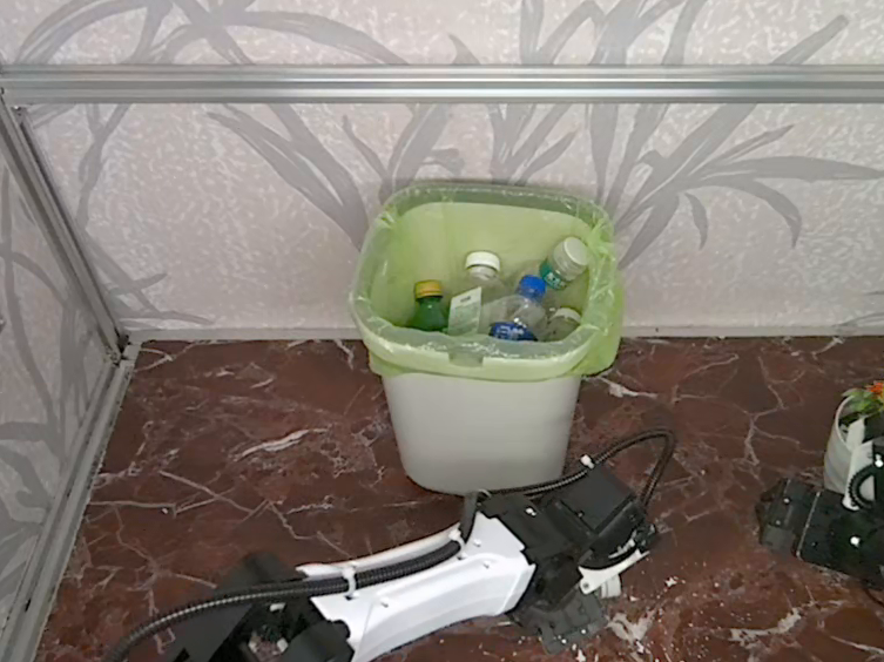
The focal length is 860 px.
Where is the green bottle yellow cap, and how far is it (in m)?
(432, 313), 1.032 m
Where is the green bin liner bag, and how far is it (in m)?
(411, 234), 0.968 m
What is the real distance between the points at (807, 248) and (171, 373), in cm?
89.7
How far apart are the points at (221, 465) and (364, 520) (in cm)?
20.6
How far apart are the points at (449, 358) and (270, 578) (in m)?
0.353
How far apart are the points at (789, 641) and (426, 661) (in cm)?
39.7
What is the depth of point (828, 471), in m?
1.038
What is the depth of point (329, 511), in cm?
105.5
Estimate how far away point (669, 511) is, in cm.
105.7
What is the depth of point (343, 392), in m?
1.177
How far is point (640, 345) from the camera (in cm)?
124.0
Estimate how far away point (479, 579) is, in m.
0.597
